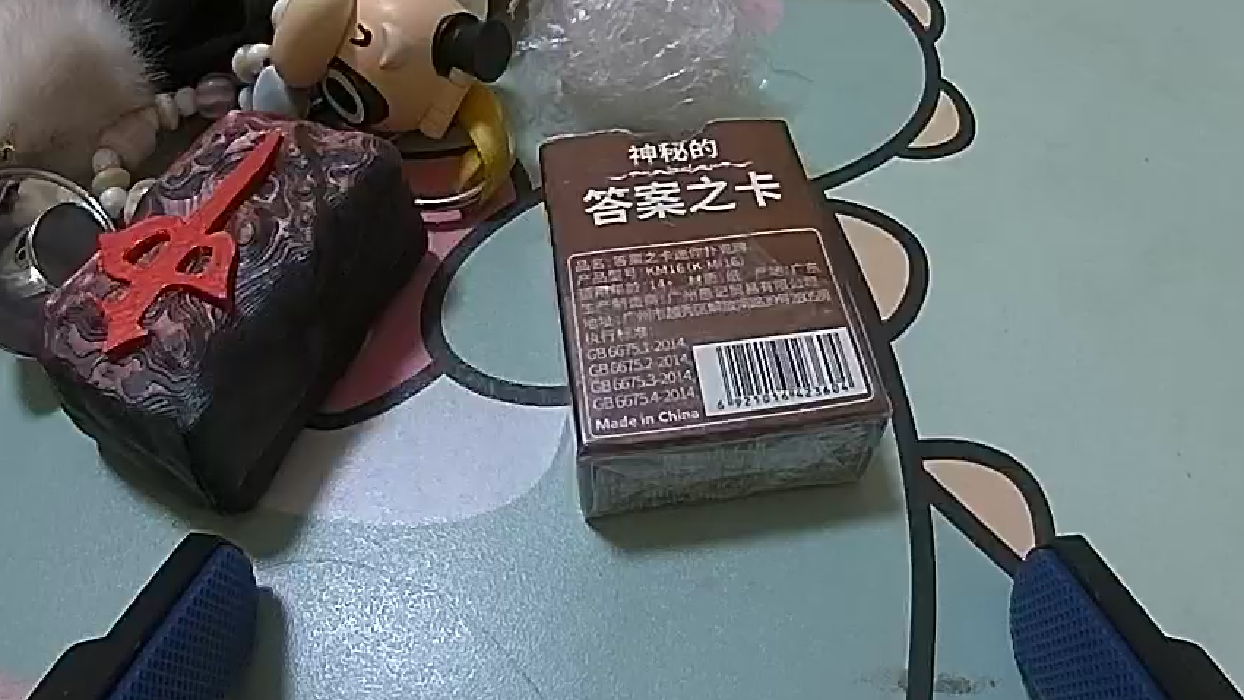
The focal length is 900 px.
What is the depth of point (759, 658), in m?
0.107
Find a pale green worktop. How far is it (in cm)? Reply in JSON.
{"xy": [1146, 129], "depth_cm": 17.1}
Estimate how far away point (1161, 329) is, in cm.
13.8
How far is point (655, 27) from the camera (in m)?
0.143
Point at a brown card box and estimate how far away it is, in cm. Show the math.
Position in the image: (711, 303)
Endpoints: (563, 331), (867, 297)
Apparent size = √((867 - 563)² + (331 - 297)²) = 306 px
Physical size ≈ 4.1 cm
Depth = focal length × physical size / apparent size = 900 × 4.1 / 306 = 12.1 cm
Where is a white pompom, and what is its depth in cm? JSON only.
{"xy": [8, 101], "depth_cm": 12.6}
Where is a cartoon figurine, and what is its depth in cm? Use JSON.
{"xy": [389, 35], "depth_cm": 14.0}
